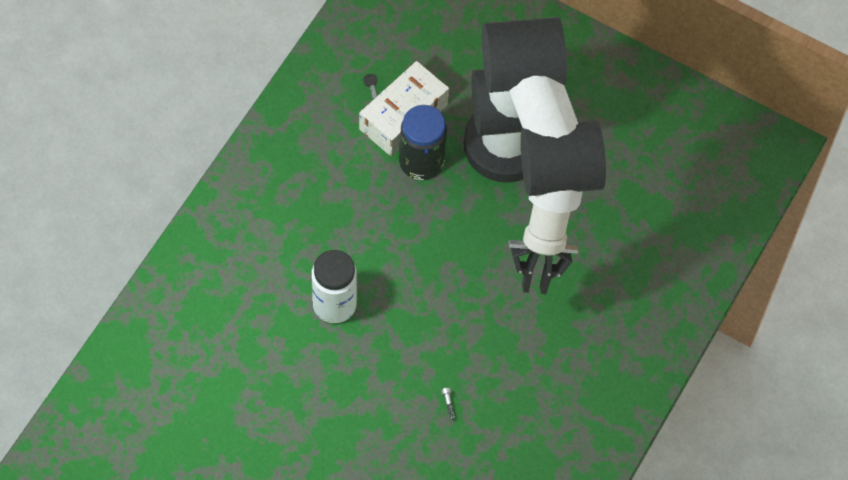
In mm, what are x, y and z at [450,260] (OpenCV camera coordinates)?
(41, 32, 3667)

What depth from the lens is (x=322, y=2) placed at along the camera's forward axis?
485.9cm

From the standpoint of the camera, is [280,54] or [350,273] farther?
[280,54]

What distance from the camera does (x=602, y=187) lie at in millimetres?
3417

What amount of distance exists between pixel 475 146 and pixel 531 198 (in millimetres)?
293

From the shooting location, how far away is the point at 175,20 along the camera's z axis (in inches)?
190.18

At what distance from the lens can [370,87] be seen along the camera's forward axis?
12.446ft

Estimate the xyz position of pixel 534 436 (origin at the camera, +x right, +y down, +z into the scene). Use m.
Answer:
(0.167, 0.296, 3.546)

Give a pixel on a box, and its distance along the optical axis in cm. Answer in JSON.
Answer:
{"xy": [398, 102], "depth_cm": 371.8}

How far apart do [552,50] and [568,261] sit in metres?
0.338

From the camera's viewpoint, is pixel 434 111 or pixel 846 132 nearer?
pixel 434 111

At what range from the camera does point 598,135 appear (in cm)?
338.8

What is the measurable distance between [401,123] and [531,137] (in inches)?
12.66

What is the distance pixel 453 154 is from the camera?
3.747 m

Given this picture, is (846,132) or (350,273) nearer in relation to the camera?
(350,273)

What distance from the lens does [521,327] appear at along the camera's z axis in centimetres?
362.2

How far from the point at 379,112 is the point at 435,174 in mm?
132

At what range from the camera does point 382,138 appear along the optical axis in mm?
3714
